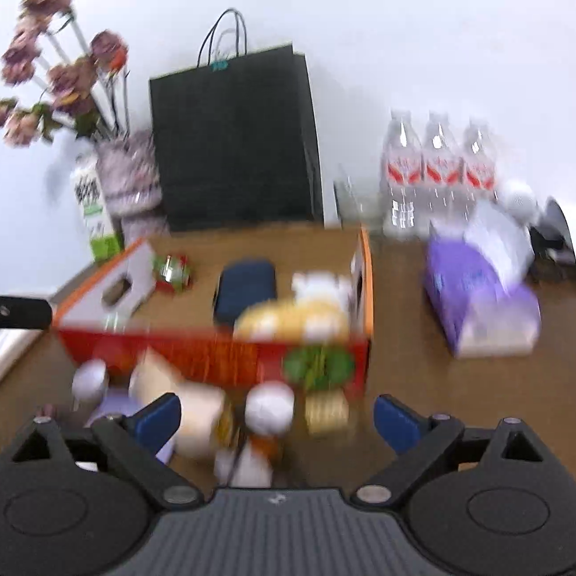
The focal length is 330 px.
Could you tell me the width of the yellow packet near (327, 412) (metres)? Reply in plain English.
Around 0.03 metres across.
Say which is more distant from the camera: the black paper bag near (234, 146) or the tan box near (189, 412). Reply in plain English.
The black paper bag, it's more distant.
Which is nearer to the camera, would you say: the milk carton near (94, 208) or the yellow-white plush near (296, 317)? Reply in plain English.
Closer: the yellow-white plush
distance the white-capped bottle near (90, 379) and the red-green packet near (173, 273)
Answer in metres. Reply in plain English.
Somewhere around 0.19 metres.
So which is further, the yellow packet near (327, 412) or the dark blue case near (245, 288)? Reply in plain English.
That's the dark blue case.
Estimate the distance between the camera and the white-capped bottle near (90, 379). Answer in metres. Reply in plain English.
Maybe 0.29 metres.
